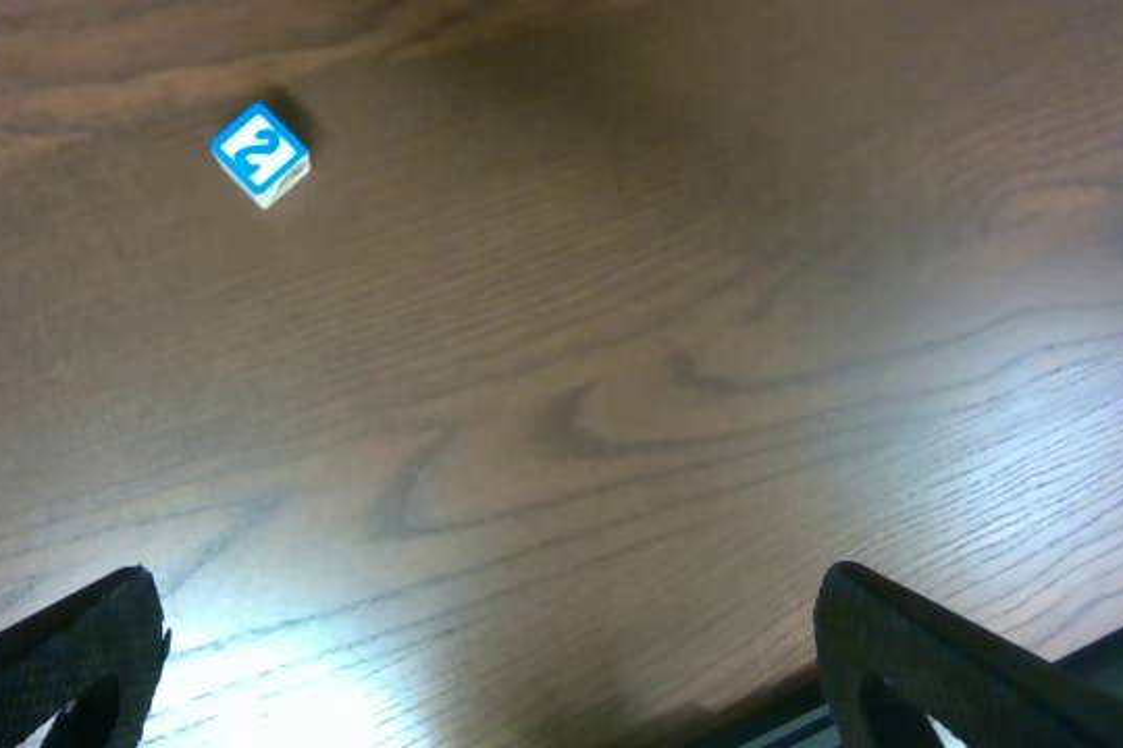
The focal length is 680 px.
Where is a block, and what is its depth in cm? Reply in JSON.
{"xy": [260, 152], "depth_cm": 28.3}
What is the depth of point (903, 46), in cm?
38.3
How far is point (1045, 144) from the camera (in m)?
0.405
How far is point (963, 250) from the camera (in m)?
0.395
